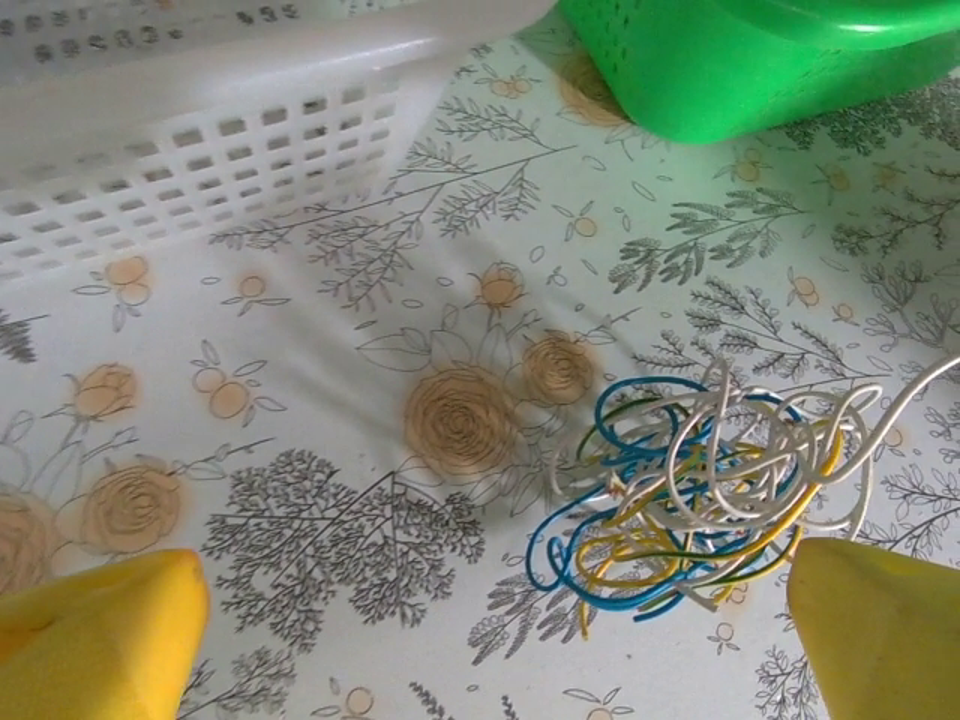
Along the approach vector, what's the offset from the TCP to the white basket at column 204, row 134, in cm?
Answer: 8.0 centimetres.
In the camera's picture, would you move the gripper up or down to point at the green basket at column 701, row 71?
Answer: Up.
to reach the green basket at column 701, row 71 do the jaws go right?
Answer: Yes.
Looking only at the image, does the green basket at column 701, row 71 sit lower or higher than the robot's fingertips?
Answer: Higher.
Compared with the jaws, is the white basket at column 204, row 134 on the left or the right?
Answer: Left.
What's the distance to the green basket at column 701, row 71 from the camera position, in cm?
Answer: 21.1 centimetres.
